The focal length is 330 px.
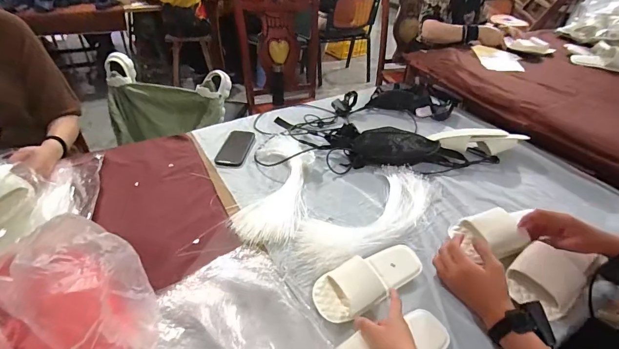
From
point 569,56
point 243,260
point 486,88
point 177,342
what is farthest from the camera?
point 569,56

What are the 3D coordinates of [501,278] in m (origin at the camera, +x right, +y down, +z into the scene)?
(0.327, 0.177, 0.568)

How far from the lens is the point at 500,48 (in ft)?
4.480

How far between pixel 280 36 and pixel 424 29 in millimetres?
646

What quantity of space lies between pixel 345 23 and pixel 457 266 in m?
2.194

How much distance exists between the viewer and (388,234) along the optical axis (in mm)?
714

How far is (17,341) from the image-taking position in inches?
15.97

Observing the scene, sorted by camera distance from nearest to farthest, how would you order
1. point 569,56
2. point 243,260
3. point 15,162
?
1. point 243,260
2. point 15,162
3. point 569,56

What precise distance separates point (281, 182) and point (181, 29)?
6.186 ft

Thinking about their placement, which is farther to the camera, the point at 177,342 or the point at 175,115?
the point at 175,115

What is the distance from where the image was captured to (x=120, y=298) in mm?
439

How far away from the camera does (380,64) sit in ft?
6.585

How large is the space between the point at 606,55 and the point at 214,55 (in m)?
2.333

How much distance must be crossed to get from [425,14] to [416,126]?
68.8cm

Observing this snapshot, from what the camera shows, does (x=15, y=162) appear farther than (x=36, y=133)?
No

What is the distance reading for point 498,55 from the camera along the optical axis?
1.330 metres

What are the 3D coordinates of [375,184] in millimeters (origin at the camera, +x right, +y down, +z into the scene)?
(167, 24, 850)

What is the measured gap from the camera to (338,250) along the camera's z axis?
2.222 feet

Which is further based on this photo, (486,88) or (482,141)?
(486,88)

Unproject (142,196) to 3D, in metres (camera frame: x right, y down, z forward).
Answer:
(-0.396, 0.053, 0.793)

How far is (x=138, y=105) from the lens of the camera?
4.160 ft

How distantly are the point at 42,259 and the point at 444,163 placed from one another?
87.9cm

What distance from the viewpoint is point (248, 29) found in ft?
4.935
